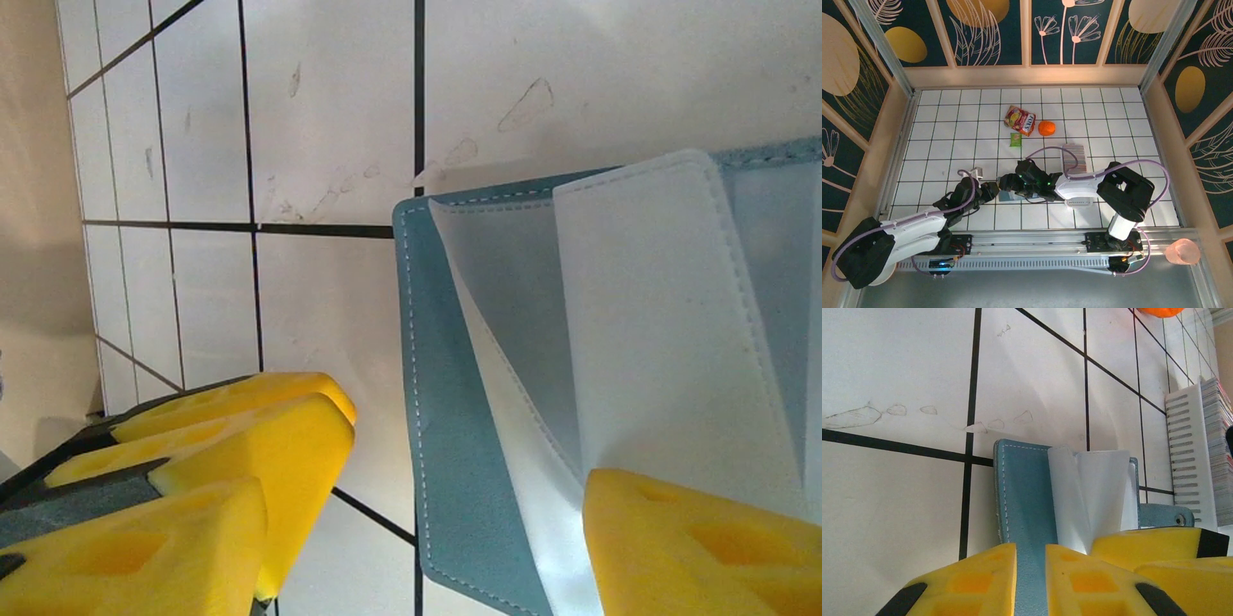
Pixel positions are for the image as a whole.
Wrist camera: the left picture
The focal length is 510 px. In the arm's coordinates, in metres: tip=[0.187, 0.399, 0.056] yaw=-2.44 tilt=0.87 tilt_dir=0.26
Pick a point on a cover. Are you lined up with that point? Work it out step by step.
Cover: pixel (443, 449)
Where the gripper would land if it went straight down: (522, 452)
Offset right in the picture: about -0.026 m
Offset up in the picture: about -0.008 m
Picture right, in the arm's axes = (cos(yaw), sin(yaw)) = (cos(-2.44), sin(-2.44)) = (-0.764, -0.645)
Picture up, in the arm's axes = (-sin(yaw), cos(yaw)) = (0.645, -0.764)
Move = offset right * picture right + offset up * picture up = -0.026 * (-0.764, -0.645) + (-0.008) * (0.645, -0.764) = (0.015, 0.023) m
Goal = tip + move = (0.187, 0.399) + (0.015, 0.023) = (0.202, 0.422) m
Distance to move = sqrt(0.015^2 + 0.023^2) = 0.027 m
Lined up (within 0.02 m)? 0.027 >= 0.02, so no
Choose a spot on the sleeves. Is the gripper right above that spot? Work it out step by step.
Sleeves: pixel (668, 348)
Where the gripper would land if it went straight down: (522, 452)
Offset right in the picture: about 0.031 m
Offset up in the picture: about 0.027 m
Picture right, in the arm's axes = (cos(yaw), sin(yaw)) = (cos(-2.44), sin(-2.44)) = (-0.764, -0.645)
Picture up, in the arm's axes = (-sin(yaw), cos(yaw)) = (0.645, -0.764)
Move = offset right * picture right + offset up * picture up = 0.031 * (-0.764, -0.645) + 0.027 * (0.645, -0.764) = (-0.006, -0.041) m
Goal = tip + move = (0.187, 0.399) + (-0.006, -0.041) = (0.181, 0.358) m
Distance to move = sqrt((-0.006)^2 + (-0.041)^2) = 0.041 m
Lined up (within 0.02 m)? 0.041 >= 0.02, so no
